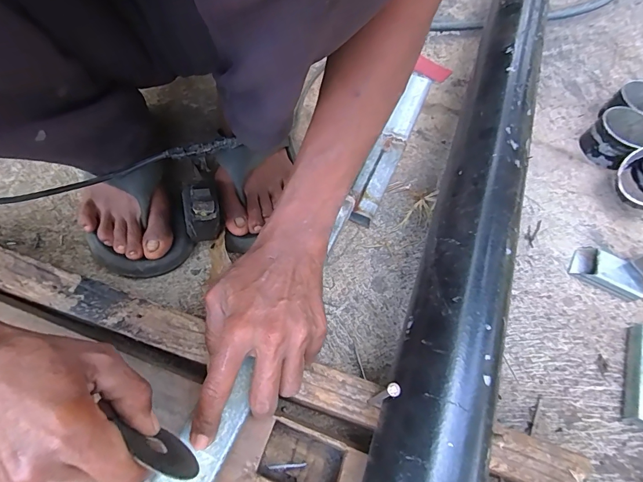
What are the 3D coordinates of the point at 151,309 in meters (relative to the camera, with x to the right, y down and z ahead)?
(-0.153, 0.061, 0.322)

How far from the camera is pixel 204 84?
0.52 m

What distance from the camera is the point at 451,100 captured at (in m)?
0.56

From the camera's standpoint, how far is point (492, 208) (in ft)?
1.03

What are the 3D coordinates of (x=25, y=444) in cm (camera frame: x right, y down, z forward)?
(-14.7, 10.1, 17.6)

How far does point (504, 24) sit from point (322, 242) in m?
0.39

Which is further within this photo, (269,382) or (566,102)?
(566,102)

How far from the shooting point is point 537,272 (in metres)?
0.43

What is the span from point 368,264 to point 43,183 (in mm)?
407

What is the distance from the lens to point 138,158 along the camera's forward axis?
1.207ft

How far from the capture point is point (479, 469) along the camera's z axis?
229 mm

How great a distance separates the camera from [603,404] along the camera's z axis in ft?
1.21

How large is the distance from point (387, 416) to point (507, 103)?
0.34 m

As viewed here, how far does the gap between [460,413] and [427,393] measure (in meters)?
0.02

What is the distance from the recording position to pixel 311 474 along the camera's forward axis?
30.3 centimetres

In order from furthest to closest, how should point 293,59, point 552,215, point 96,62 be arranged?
1. point 552,215
2. point 96,62
3. point 293,59

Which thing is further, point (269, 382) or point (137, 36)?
point (137, 36)

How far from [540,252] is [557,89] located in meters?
0.31

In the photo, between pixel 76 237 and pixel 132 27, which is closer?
pixel 132 27

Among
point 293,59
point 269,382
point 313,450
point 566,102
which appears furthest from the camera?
point 566,102

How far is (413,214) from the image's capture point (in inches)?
17.97

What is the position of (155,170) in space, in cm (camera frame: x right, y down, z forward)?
(-18.2, -7.7, 39.3)

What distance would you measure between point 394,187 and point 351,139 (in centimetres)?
20.5
